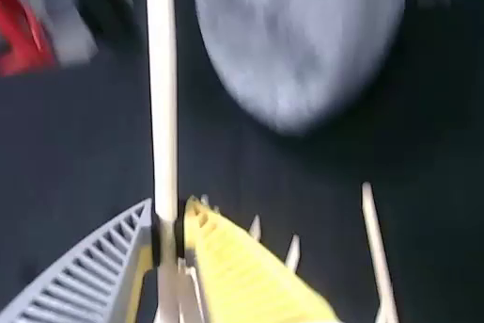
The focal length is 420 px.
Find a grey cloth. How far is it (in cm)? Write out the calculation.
Location: (296, 24)
Opposite edges: (199, 25), (398, 25)
Apparent size = 398 − 199 = 199 px
Real size ≈ 14.0 cm
Depth = focal length × real size ÷ apparent size = 420 × 14.0 ÷ 199 = 29.5 cm
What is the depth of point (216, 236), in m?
0.115
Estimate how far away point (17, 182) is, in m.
0.391
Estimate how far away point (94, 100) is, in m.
0.420
